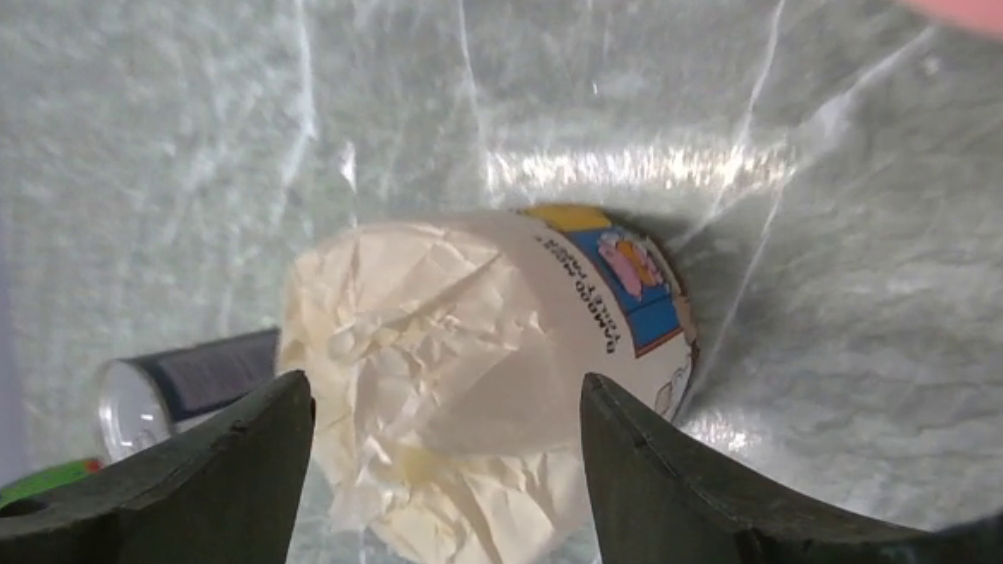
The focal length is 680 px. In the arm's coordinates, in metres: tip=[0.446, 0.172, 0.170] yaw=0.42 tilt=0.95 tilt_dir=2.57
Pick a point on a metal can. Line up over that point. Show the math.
Metal can: at (158, 395)
Spot straight below the gripper: (529, 363)
Gap right in the picture ≈ -0.208 m
Gap up in the picture ≈ -0.044 m
Picture right, in the arm's axes = (cos(yaw), sin(yaw)) = (cos(0.42), sin(0.42)) = (0.913, 0.408)
Picture up, in the arm's axes = (-sin(yaw), cos(yaw)) = (-0.408, 0.913)
Move = gap right · picture right + gap up · picture up = -0.208 · (0.913, 0.408) + (-0.044) · (-0.408, 0.913) = (-0.172, -0.125) m
New position = tip + move = (0.446, 0.172) + (-0.172, -0.125) = (0.274, 0.047) m
Length of the move = √((-0.172)² + (-0.125)²) = 0.213 m
Lined up to begin with (within 0.02 m)? 0.213 ≥ 0.02, so no
